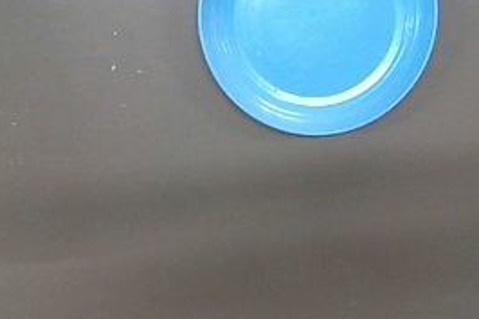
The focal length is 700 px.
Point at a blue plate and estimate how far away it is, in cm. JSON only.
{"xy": [317, 0], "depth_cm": 59.2}
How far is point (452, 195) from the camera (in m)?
0.628
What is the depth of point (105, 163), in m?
0.628
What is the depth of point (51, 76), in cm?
61.4
